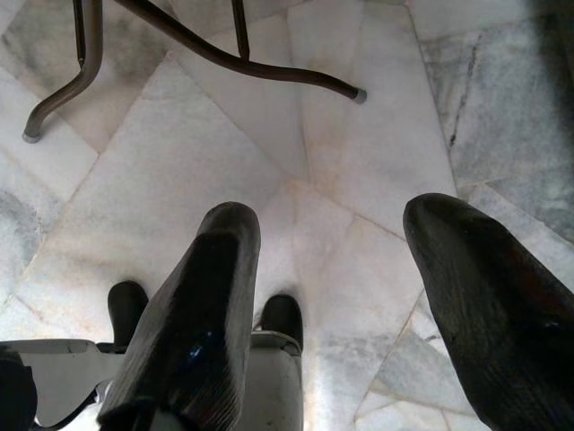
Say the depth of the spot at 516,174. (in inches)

25.6 in.

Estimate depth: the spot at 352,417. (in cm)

61.9 cm.

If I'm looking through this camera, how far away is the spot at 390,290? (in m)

0.630 m.

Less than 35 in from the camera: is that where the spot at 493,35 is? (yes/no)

Yes.

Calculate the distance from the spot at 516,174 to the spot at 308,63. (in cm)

42.7 cm.

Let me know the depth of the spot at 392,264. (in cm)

63.4 cm.

